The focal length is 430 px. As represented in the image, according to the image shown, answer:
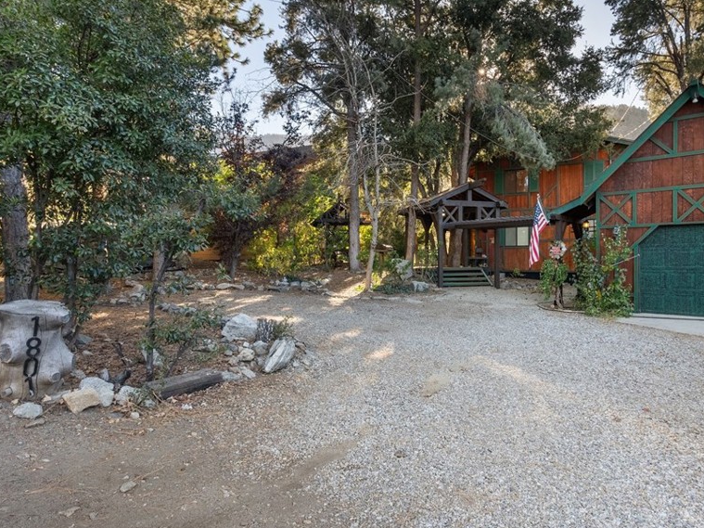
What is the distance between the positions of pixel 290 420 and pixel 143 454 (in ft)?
3.83

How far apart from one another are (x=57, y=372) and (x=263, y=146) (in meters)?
12.1

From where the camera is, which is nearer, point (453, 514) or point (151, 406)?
point (453, 514)

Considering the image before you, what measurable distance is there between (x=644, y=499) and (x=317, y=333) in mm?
5299

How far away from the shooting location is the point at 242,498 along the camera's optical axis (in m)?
2.85

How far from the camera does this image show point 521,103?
47.5ft

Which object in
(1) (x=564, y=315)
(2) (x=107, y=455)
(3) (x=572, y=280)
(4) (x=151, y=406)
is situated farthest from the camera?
(3) (x=572, y=280)

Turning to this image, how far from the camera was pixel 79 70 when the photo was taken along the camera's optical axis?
496cm

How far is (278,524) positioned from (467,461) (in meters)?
1.40

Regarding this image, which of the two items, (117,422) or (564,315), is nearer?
(117,422)

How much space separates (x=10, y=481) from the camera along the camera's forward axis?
3.08m

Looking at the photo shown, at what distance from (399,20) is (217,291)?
37.5ft

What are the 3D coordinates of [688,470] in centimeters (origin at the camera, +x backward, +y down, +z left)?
(-283, 145, -236)

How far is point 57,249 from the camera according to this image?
472cm

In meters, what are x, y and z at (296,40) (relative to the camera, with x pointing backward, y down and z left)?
(-15.10, -7.72, 1.84)

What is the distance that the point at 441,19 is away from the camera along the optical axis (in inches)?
615

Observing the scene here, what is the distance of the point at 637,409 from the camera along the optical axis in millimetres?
3848

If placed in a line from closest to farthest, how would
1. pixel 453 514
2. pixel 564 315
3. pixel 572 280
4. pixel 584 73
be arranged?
pixel 453 514, pixel 564 315, pixel 572 280, pixel 584 73

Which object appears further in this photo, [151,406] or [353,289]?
[353,289]

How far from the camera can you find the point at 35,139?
4.35 metres

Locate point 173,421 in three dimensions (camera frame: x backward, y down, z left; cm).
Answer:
(-401, 138, 153)

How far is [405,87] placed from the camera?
1619 cm

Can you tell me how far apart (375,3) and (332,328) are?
12141 millimetres
